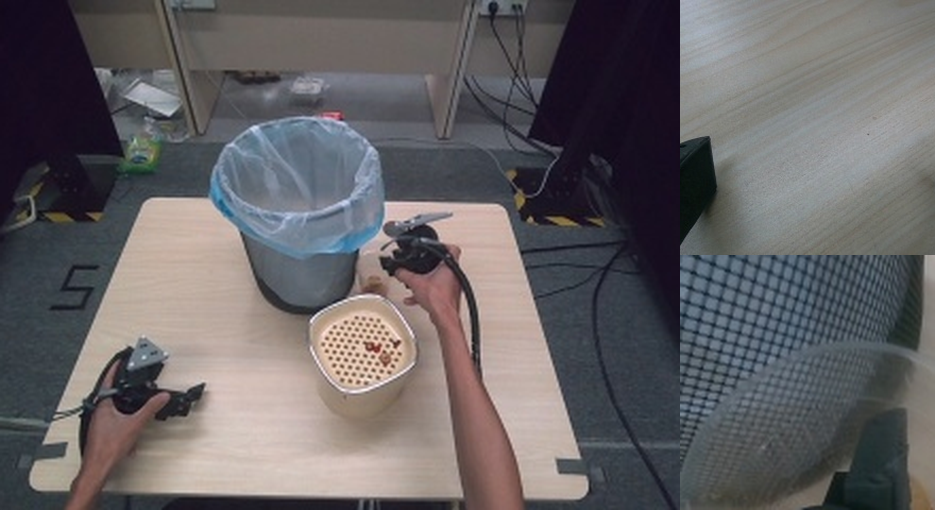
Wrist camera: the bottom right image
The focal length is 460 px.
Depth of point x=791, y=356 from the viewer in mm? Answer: 125 millimetres.
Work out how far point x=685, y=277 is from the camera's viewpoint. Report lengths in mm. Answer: 109 millimetres.
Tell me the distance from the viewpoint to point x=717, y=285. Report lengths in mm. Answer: 113 millimetres.
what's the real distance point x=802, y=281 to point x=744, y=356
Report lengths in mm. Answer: 25 millimetres.
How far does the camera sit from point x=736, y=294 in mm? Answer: 117 millimetres.
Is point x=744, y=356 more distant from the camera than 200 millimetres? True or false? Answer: False.
